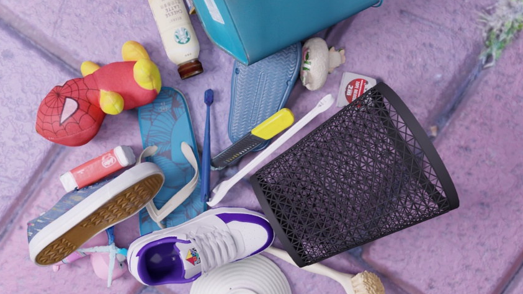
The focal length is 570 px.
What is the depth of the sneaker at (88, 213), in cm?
87.5
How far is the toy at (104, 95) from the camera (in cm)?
90.9
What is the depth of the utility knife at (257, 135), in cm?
92.7
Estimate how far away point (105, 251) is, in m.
0.913
